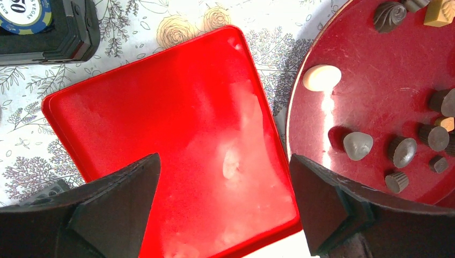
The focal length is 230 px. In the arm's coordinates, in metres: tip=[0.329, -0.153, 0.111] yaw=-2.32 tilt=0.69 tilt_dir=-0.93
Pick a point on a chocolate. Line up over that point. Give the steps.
Chocolate: pixel (389, 16)
Where the gripper would land: (212, 131)
Error right in the image: about 0.175 m
Error up in the image: about 0.116 m
Image right, in the arm's axes = (cos(yaw), sin(yaw)) = (cos(-2.32), sin(-2.32)) = (-0.681, -0.732)
Image up, in the arm's axes = (-sin(yaw), cos(yaw)) = (0.732, -0.681)
Move = error right * image right + error up * image up = 0.175 * (-0.681, -0.732) + 0.116 * (0.732, -0.681) = (-0.034, -0.207) m
New position = tip + move = (0.329, -0.153) + (-0.034, -0.207) = (0.295, -0.360) m
Length of the move = sqrt((-0.034)^2 + (-0.207)^2) = 0.210 m
Lined up to begin with (within 0.02 m)? 0.210 >= 0.02, so no
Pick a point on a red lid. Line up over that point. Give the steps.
Red lid: pixel (177, 106)
Where the gripper would land: (212, 131)
Error right in the image: about -0.034 m
Error up in the image: about 0.027 m
Image right, in the arm's axes = (cos(yaw), sin(yaw)) = (cos(-2.32), sin(-2.32)) = (-0.681, -0.732)
Image up, in the arm's axes = (-sin(yaw), cos(yaw)) = (0.732, -0.681)
Move = error right * image right + error up * image up = -0.034 * (-0.681, -0.732) + 0.027 * (0.732, -0.681) = (0.043, 0.007) m
New position = tip + move = (0.329, -0.153) + (0.043, 0.007) = (0.372, -0.146) m
Length of the move = sqrt(0.043^2 + 0.007^2) = 0.044 m
Lined up to begin with (within 0.02 m)? 0.044 >= 0.02, so no
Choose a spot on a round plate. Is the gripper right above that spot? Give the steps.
Round plate: pixel (395, 64)
Where the gripper would land: (212, 131)
Error right in the image: about 0.205 m
Error up in the image: about 0.072 m
Image right, in the arm's axes = (cos(yaw), sin(yaw)) = (cos(-2.32), sin(-2.32)) = (-0.681, -0.732)
Image up, in the arm's axes = (-sin(yaw), cos(yaw)) = (0.732, -0.681)
Move = error right * image right + error up * image up = 0.205 * (-0.681, -0.732) + 0.072 * (0.732, -0.681) = (-0.087, -0.199) m
New position = tip + move = (0.329, -0.153) + (-0.087, -0.199) = (0.242, -0.352) m
Length of the move = sqrt((-0.087)^2 + (-0.199)^2) = 0.217 m
Lined up (within 0.02 m)? 0.217 >= 0.02, so no
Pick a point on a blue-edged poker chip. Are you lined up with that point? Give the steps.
Blue-edged poker chip: pixel (26, 14)
Where the gripper would land: (212, 131)
Error right in the image: about -0.133 m
Error up in the image: about 0.096 m
Image right, in the arm's axes = (cos(yaw), sin(yaw)) = (cos(-2.32), sin(-2.32)) = (-0.681, -0.732)
Image up, in the arm's axes = (-sin(yaw), cos(yaw)) = (0.732, -0.681)
Move = error right * image right + error up * image up = -0.133 * (-0.681, -0.732) + 0.096 * (0.732, -0.681) = (0.161, 0.032) m
New position = tip + move = (0.329, -0.153) + (0.161, 0.032) = (0.490, -0.121) m
Length of the move = sqrt(0.161^2 + 0.032^2) = 0.164 m
Lined up (within 0.02 m)? 0.164 >= 0.02, so no
